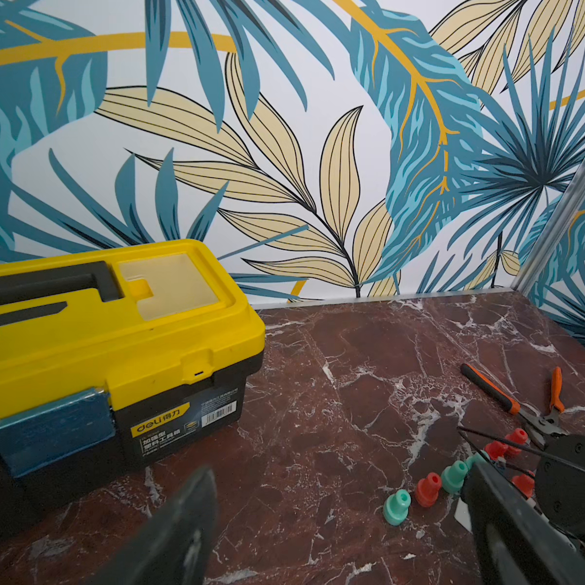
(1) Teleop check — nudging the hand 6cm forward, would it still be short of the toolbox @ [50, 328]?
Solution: Yep
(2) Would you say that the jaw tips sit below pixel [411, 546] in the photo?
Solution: Nope.
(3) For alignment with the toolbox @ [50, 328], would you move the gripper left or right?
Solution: Left for the toolbox @ [50, 328].
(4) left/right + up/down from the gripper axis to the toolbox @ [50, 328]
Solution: It's 23.2cm to the left and 5.4cm down.
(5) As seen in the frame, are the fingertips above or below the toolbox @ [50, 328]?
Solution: In the frame, the fingertips are below the toolbox @ [50, 328].
